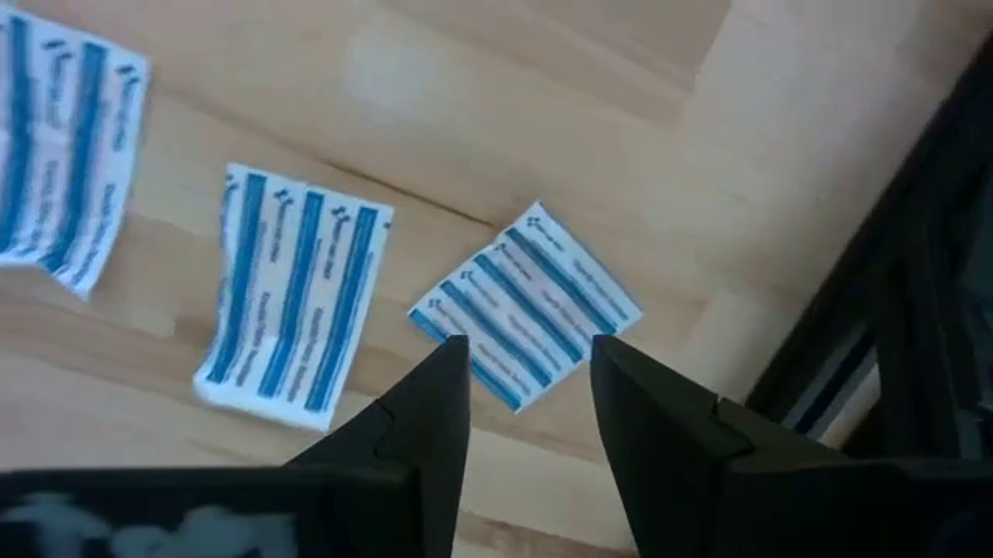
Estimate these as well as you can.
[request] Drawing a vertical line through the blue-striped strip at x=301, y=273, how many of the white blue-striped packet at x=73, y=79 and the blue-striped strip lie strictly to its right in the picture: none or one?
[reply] none
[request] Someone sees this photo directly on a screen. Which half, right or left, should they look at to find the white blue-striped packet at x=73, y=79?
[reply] left
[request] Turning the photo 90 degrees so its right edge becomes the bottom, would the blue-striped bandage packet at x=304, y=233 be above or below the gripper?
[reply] above
